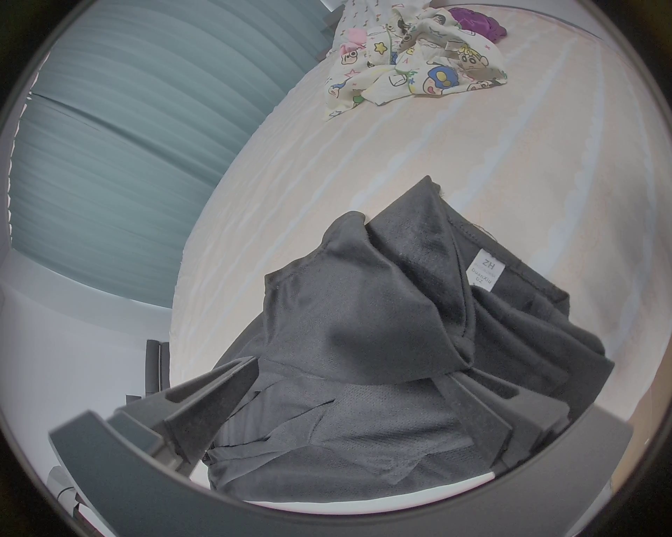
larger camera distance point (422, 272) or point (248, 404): point (248, 404)
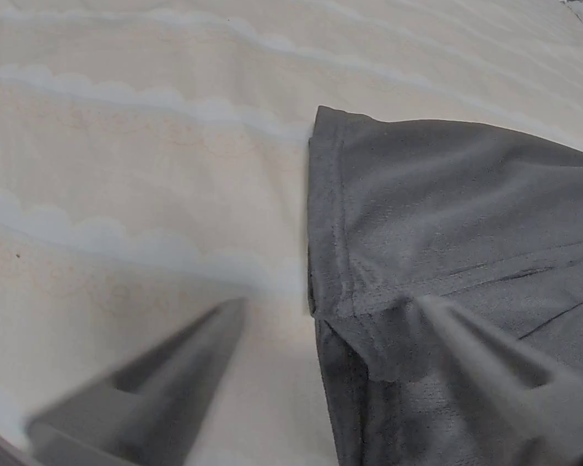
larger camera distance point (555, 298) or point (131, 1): point (131, 1)
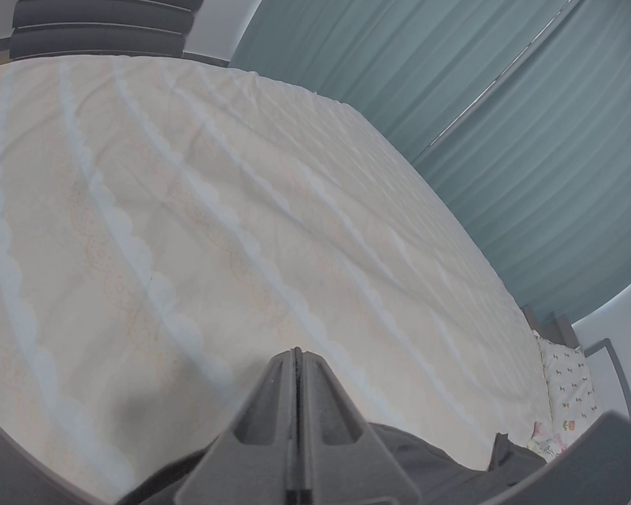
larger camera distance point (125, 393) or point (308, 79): point (308, 79)
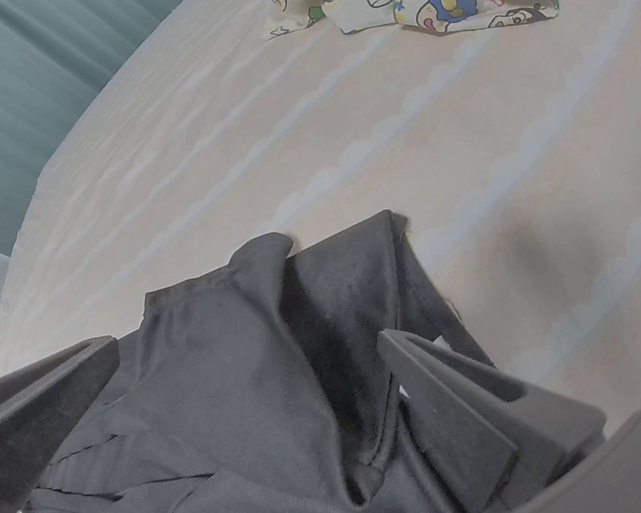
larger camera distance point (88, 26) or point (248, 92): point (88, 26)
